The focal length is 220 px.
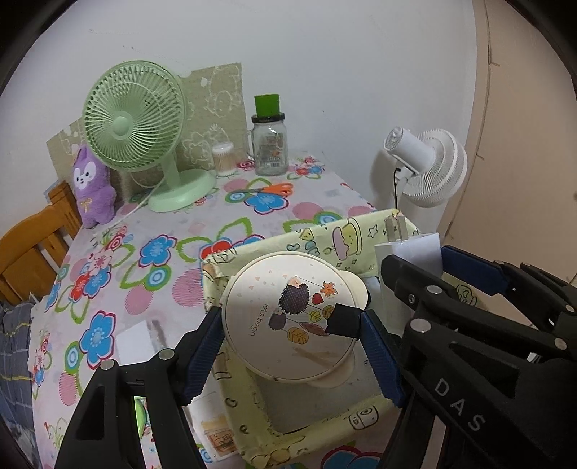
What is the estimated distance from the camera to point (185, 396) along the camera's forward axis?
0.193ft

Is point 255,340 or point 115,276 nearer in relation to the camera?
point 255,340

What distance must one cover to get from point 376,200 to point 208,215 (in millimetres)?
721

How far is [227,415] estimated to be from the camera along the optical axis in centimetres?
8.9

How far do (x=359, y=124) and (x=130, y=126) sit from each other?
644mm

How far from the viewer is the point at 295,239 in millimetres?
188

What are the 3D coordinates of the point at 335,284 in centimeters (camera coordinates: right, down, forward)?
(2.5, 1.8, 12.4)

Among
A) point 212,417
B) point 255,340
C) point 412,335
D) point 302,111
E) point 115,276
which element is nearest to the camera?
point 412,335

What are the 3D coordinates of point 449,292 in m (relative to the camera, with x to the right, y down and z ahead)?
(0.066, 0.017, 0.074)

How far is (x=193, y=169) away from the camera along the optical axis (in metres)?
0.502

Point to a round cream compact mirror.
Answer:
(294,316)

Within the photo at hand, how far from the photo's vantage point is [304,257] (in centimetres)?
13.0

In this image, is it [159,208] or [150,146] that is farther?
[159,208]

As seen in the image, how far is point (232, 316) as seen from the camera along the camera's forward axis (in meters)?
0.107

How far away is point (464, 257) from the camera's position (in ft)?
0.362

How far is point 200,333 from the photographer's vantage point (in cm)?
8.8

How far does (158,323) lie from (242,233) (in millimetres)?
186

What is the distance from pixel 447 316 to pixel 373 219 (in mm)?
157
